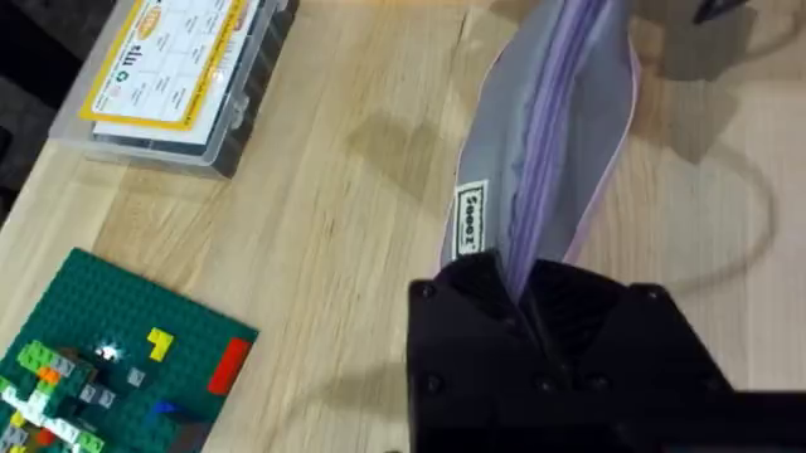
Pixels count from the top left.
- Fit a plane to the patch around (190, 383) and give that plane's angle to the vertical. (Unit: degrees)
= 88
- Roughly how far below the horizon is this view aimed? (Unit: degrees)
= 66
